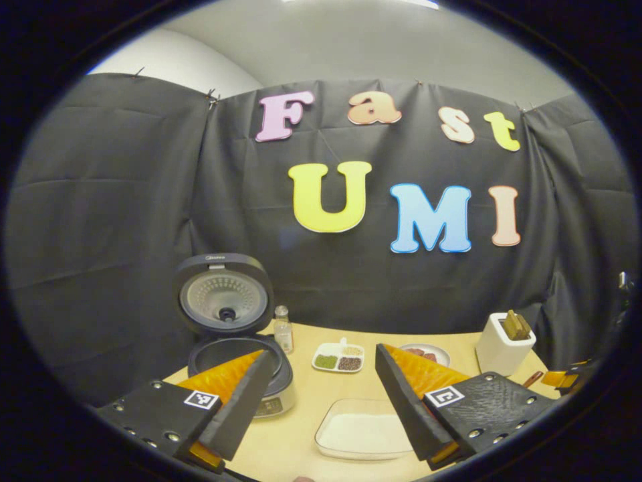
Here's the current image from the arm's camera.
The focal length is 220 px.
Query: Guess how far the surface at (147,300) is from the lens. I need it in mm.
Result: 704
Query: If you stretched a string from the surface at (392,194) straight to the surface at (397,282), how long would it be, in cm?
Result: 41.3
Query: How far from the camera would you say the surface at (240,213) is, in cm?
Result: 98.4
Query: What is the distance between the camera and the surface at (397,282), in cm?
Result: 84.5
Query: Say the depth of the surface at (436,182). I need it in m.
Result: 0.757
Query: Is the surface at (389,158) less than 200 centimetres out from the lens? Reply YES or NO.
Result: YES
